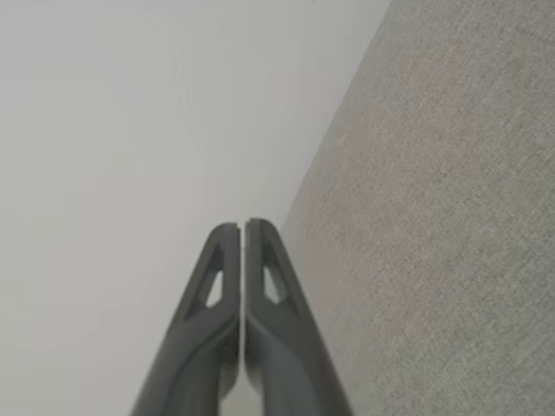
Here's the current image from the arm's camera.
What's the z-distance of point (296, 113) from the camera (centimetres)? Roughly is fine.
approximately 65 cm
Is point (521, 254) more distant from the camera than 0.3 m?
nope
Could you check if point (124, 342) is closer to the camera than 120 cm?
yep
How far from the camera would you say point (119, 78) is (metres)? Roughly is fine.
approximately 0.60 m
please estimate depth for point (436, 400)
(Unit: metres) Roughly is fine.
approximately 0.22 m
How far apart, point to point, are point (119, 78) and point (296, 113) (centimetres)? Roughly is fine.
approximately 22 cm
